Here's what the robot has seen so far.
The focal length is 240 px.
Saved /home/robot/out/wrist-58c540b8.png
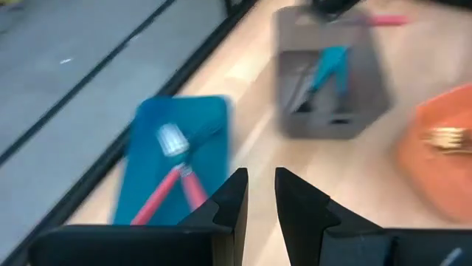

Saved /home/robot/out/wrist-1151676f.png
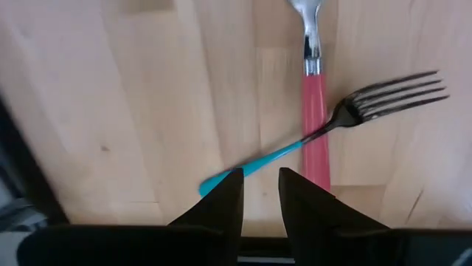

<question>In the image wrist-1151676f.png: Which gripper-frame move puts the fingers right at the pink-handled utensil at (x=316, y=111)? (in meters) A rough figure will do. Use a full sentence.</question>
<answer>The end effector reaches the pink-handled utensil at (x=316, y=111) with its fingertips after moving 0.04 m to the right, 0.02 m up and 0.05 m forward.</answer>
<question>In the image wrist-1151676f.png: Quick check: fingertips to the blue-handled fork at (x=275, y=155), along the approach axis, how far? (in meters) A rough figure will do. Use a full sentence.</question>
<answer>The remaining forward travel before the fingers are even with the blue-handled fork at (x=275, y=155) is 0.06 m.</answer>
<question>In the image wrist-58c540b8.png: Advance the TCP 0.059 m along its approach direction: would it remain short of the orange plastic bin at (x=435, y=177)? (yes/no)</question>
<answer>Yes</answer>
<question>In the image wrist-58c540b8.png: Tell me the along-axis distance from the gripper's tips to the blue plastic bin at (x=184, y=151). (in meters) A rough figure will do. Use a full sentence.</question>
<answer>The forward offset of the blue plastic bin at (x=184, y=151) from the gripper's fingertips along the tool axis is 0.22 m.</answer>
